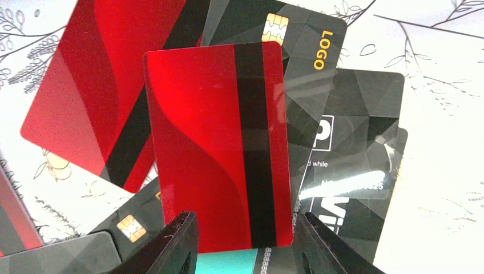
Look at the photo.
**How much more forward travel do the fingers need to be level with the red credit card near column 216, row 85?**
0.025 m.

**What's the left-right separation from the fingertips to the red credit card near column 216, row 85?**
0.013 m to the left.

**For alignment with the red credit card near column 216, row 85, how much vertical motion in the tool frame does the gripper need?**
0.048 m up.

